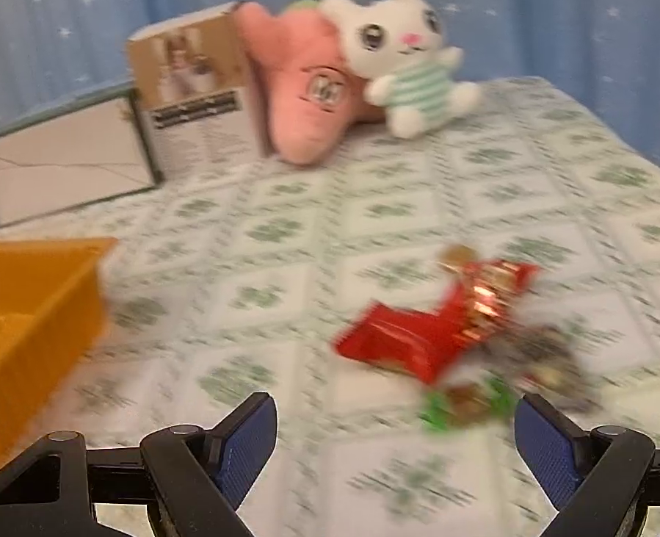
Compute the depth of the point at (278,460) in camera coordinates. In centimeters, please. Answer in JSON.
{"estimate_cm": 27.0}
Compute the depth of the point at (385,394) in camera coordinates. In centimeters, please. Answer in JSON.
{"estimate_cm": 29.2}
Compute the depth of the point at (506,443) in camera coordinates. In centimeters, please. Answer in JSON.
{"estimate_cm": 24.5}
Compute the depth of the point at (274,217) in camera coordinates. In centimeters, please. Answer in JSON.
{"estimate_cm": 49.8}
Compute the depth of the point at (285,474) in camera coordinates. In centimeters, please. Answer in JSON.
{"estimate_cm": 26.1}
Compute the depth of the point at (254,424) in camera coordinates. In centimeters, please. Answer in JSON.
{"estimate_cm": 11.5}
